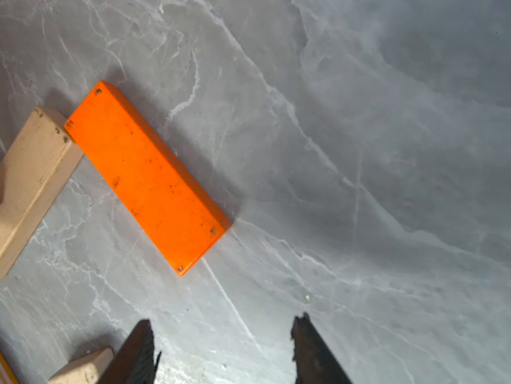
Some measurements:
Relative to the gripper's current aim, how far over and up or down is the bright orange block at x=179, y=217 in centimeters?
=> left by 2 centimetres / up by 0 centimetres
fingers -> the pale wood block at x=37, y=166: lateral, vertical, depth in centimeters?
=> left by 10 centimetres / up by 1 centimetre / forward by 8 centimetres
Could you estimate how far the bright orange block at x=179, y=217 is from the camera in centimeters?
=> roughly 14 centimetres
